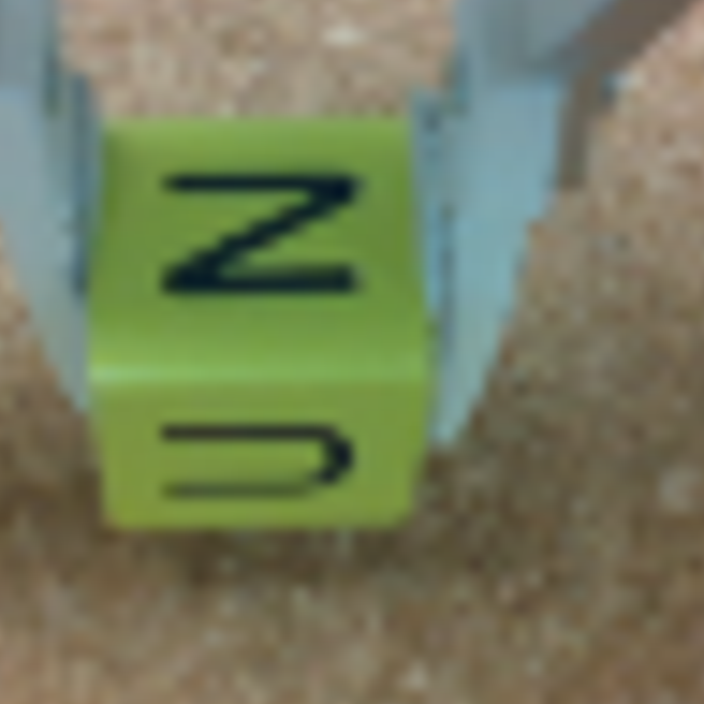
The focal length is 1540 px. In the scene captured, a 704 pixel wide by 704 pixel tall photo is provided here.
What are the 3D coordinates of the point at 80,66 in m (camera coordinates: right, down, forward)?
(-0.046, -0.049, 0.261)

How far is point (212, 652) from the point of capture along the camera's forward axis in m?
0.193

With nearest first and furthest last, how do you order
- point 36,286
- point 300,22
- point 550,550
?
1. point 36,286
2. point 550,550
3. point 300,22

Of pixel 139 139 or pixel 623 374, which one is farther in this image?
pixel 623 374

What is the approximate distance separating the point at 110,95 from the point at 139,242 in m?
0.094

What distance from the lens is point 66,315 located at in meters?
0.168

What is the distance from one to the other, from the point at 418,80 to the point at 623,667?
4.23 inches

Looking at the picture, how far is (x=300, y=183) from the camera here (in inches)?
6.82

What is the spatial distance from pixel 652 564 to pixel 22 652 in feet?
0.264

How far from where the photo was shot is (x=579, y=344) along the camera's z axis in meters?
0.219

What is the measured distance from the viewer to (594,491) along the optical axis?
8.04 inches

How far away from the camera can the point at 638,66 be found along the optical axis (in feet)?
0.827

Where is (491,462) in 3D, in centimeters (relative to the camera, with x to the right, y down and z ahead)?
(1.9, 1.5, 20.8)

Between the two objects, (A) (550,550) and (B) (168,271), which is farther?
(A) (550,550)

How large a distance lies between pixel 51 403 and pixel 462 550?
6.3 centimetres

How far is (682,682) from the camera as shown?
0.188 meters

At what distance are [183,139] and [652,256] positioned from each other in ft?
0.268

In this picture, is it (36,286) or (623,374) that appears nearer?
(36,286)

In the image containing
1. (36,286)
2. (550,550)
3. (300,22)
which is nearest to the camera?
(36,286)

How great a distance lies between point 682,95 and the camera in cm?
24.7

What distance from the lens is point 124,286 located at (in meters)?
0.165

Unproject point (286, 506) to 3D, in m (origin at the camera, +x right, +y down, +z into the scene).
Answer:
(-0.008, 0.018, 0.183)
